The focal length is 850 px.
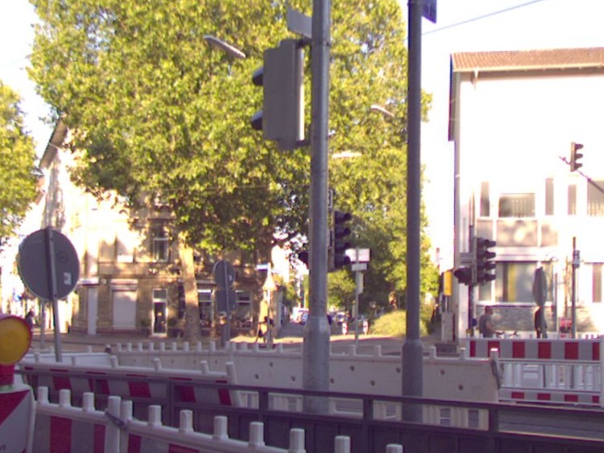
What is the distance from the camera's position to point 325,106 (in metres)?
4.94

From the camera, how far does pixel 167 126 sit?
35.4 metres

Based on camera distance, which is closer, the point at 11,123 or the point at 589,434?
the point at 589,434

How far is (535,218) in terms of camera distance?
38.2 meters

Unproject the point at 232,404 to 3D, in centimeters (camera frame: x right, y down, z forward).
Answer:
(-42, 103, 502)

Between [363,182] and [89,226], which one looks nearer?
[363,182]

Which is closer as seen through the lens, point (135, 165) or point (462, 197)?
point (135, 165)

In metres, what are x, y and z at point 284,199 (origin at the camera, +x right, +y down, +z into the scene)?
(-0.95, -1.35, 44.67)

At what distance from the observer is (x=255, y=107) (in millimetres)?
5184

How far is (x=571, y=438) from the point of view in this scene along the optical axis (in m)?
10.3

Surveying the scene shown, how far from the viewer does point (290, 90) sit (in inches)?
198

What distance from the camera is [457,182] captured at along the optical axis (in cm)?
3992

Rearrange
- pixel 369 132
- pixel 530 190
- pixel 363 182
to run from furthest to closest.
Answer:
pixel 369 132 > pixel 363 182 > pixel 530 190

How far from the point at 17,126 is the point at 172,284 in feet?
67.5

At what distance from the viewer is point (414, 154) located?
459 centimetres

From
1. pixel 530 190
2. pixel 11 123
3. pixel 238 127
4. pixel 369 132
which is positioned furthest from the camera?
pixel 11 123

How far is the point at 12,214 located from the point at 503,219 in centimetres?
3448

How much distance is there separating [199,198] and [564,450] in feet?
96.3

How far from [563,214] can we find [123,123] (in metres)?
19.3

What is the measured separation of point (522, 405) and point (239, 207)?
42174 millimetres

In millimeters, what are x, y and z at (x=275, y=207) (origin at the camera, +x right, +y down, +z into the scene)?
(-1413, -944, 44003)

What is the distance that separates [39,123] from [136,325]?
18308 millimetres

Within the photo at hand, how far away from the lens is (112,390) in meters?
5.63
